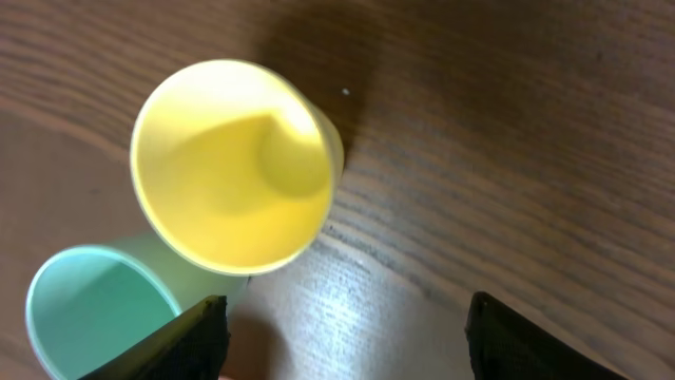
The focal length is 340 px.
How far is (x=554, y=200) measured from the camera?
18.5 cm

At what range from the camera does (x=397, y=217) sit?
0.202 meters

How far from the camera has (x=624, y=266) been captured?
0.184 m

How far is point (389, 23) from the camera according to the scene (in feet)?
0.610

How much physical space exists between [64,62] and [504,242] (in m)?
0.299

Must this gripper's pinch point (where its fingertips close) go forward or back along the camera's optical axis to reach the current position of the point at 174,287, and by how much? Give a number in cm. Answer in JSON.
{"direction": "forward", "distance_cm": 4.4}

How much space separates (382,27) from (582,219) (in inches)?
5.94

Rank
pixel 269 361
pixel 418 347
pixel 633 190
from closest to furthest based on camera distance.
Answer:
1. pixel 633 190
2. pixel 418 347
3. pixel 269 361

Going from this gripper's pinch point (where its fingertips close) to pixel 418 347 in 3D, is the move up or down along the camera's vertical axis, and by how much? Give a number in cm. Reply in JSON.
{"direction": "down", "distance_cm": 6.4}

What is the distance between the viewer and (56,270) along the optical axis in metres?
0.149

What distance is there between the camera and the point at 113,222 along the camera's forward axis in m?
0.237

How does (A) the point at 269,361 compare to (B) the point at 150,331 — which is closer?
(B) the point at 150,331

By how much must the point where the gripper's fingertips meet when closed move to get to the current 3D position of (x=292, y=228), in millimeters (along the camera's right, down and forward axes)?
(-21, -16, 63)

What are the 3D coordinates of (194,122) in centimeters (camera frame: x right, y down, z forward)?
(-6.3, -2.9, 14.9)

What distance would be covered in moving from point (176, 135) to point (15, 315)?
0.253 meters

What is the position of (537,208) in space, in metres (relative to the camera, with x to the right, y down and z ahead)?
(0.109, 0.010, 0.188)

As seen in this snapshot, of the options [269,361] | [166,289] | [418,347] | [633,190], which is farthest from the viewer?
[269,361]

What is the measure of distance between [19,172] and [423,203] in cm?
28.3

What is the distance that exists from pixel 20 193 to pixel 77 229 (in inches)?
2.01

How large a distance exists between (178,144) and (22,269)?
0.726 feet

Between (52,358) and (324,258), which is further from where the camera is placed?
(324,258)

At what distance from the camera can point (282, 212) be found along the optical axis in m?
0.186

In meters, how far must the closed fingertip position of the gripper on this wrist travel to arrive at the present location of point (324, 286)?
0.125

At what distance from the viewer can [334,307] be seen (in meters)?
0.218

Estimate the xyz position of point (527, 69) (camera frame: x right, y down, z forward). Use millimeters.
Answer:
(98, -64, 178)

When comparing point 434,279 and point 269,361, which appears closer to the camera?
point 434,279

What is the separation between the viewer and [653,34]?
165mm
